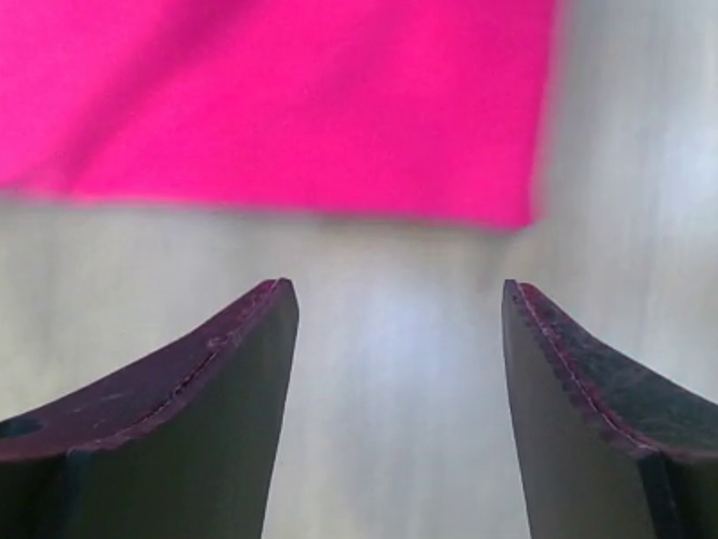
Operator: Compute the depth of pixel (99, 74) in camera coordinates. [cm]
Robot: 21.3
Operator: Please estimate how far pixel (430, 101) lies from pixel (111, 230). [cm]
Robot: 10.8
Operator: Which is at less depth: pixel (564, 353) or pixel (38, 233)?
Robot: pixel (564, 353)
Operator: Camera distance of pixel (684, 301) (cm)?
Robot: 20.5
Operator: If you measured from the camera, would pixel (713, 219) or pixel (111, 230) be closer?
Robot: pixel (713, 219)
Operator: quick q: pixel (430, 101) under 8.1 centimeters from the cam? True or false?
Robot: False.
